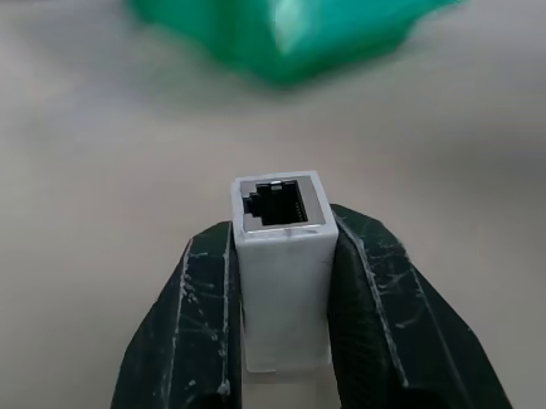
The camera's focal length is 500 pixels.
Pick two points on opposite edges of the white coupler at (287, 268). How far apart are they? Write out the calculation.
Actual size ≈ 3.9 cm
Opposite edges: (281, 172), (295, 372)
Size in pixels = √((295 − 281)² + (372 − 172)²) = 200 px
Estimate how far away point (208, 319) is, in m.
0.066
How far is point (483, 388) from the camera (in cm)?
5.8
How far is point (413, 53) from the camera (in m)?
0.241
